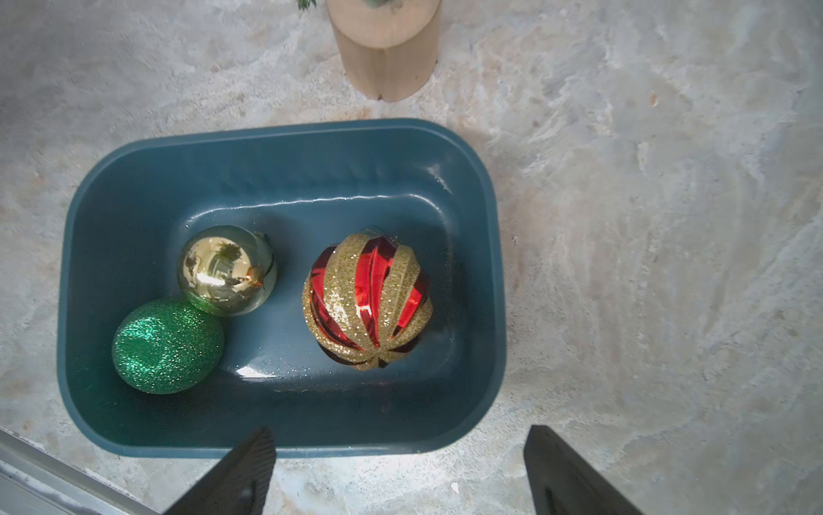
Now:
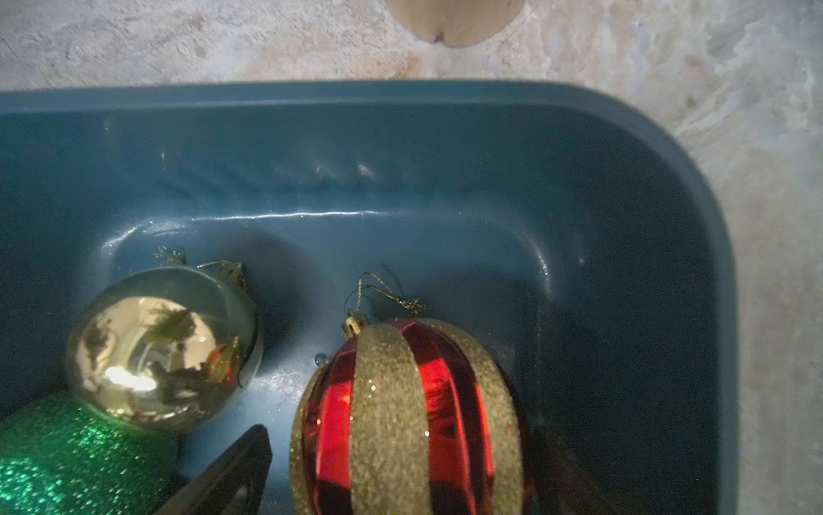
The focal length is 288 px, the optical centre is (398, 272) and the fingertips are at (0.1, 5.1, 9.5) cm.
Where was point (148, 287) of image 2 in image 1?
[215, 233]
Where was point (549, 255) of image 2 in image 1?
[448, 210]
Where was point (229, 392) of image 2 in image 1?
[258, 291]
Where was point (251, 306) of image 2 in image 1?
[270, 249]
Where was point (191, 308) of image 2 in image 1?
[238, 244]
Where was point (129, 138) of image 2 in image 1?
[203, 158]
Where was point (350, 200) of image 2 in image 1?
[329, 191]
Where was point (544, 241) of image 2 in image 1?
[444, 203]
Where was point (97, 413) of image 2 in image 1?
[191, 297]
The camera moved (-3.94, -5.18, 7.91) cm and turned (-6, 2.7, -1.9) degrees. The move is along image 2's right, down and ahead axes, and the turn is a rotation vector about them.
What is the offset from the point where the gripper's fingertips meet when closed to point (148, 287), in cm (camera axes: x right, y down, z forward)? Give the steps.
Same point in image 1: (215, 233)
Lens distortion: small
With the camera's turn undone = (215, 233) rotated by (6, -2.7, 1.9) degrees = (193, 193)
Shift in y = 193 - 287 = -94 px
Pixels from centre = 193 - 272 = -79 px
Depth = (focal length · move down - pixels from centre · move ahead) / shift = (288 · (-5.18) - (-79) · 7.91) / (-94) = (-1491.84 - (-624.89)) / (-94) = -866.95 / (-94) = 9.2 cm
Right of the camera = (x - centre x) · depth / focal length = (148 - 398) · 9.2 / 288 = -8.0 cm
Down from the camera = (y - centre y) · depth / focal length = (287 - 272) · 9.2 / 288 = 0.5 cm
Offset = (right, down, depth) - fingertips = (-8.0, 0.5, 9.2) - (0.1, 5.1, 9.5) = (-8.1, -4.6, -0.3) cm
Between the fingers? no
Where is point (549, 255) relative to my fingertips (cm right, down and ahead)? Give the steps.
Same point in image 1: (448, 210)
Lens distortion: small
With the camera's turn undone = (448, 210) rotated by (6, -2.7, 1.9) degrees = (438, 180)
Shift in x = 438 - 549 = -111 px
Pixels from centre = 438 - 398 = 40 px
Depth = (focal length · move right - pixels from centre · move ahead) / shift = (288 · (-3.94) - 40 · 7.91) / (-111) = (-1134.72 - 316.4) / (-111) = -1451.12 / (-111) = 13.1 cm
Right of the camera = (x - centre x) · depth / focal length = (549 - 398) · 13.1 / 288 = 6.9 cm
Down from the camera = (y - centre y) · depth / focal length = (255 - 272) · 13.1 / 288 = -0.8 cm
Offset = (right, down, depth) - fingertips = (6.9, -0.8, 13.1) - (0.1, 5.1, 9.5) = (6.8, -5.9, 3.6) cm
Between the fingers? no
